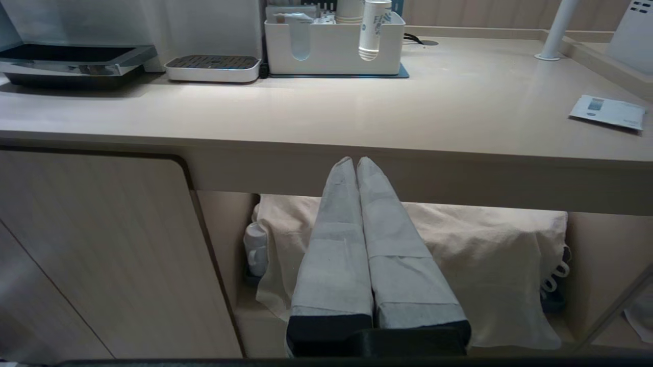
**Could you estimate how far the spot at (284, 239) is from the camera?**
791 mm

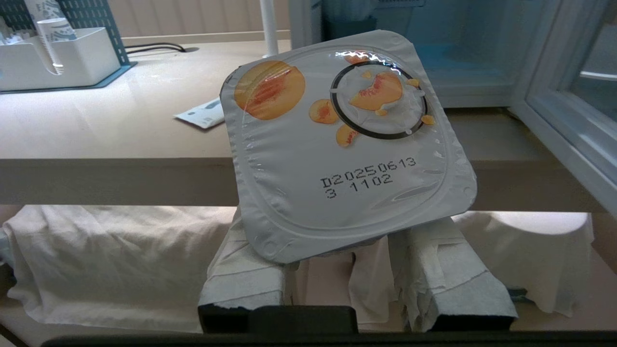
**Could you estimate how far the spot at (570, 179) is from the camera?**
432 mm

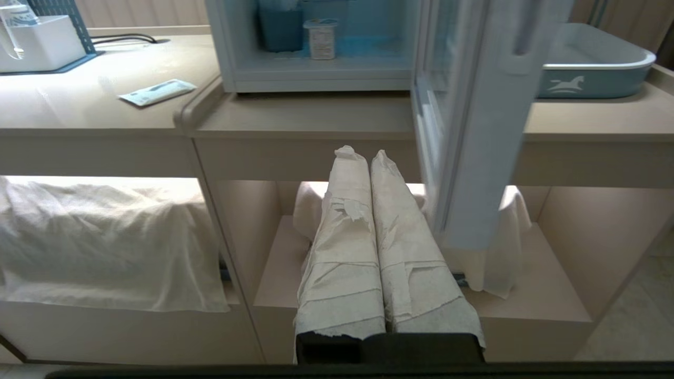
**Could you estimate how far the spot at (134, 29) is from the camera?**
1139 mm

